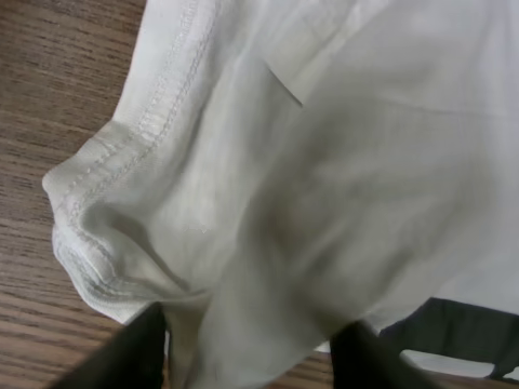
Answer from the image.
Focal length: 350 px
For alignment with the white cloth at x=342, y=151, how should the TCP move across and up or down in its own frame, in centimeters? right by 3.3, then up by 3.1
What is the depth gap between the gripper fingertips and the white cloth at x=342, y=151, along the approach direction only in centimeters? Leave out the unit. 4.8
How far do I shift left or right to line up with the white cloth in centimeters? right by 3.3
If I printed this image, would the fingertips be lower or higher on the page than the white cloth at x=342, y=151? lower
